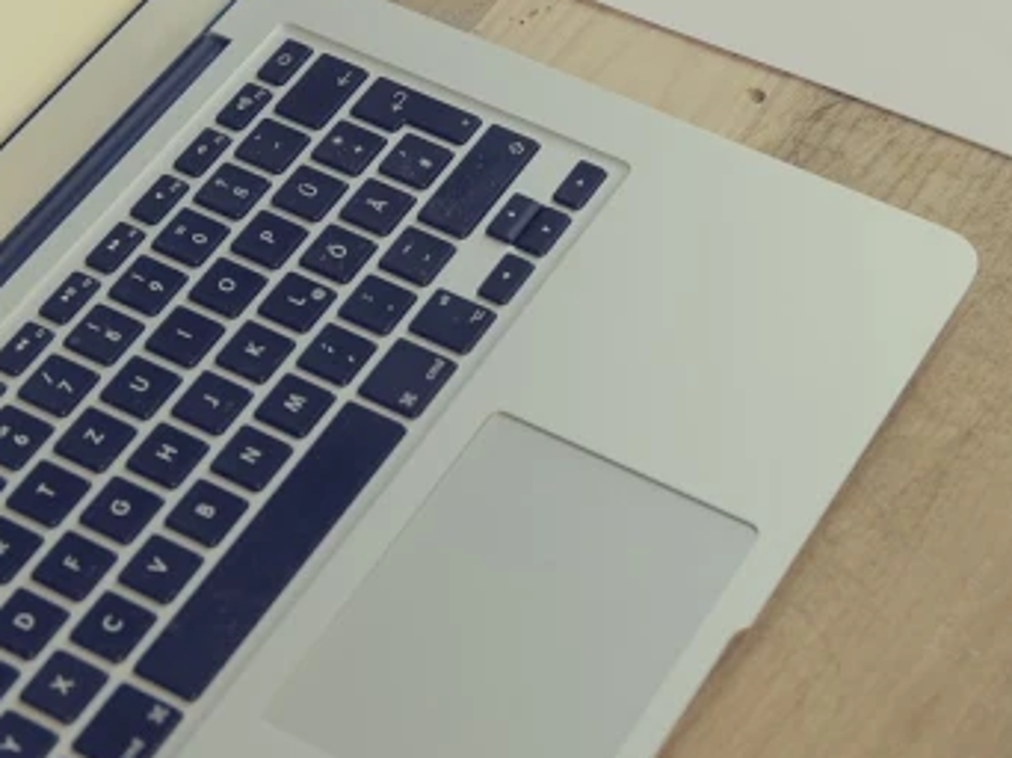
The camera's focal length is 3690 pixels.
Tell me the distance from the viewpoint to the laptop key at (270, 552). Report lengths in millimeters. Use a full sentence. Along the camera's viewing axis, the laptop key at (270, 552) is 899 millimeters out.
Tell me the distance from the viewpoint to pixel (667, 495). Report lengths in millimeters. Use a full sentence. Along the camera's viewing axis, pixel (667, 495) is 925 millimeters out.
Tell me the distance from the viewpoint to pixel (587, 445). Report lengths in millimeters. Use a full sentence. Along the camera's viewing axis, pixel (587, 445) is 931 millimeters out.
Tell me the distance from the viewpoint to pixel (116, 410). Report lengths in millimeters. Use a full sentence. Along the camera's viewing axis, pixel (116, 410) is 917 millimeters out.
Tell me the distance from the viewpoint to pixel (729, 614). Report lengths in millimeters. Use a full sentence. Along the camera's viewing axis, pixel (729, 614) is 906 millimeters out.
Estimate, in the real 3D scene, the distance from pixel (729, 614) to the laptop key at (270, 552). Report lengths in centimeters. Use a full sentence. The distance of pixel (729, 614) from the laptop key at (270, 552) is about 11.3 centimeters.
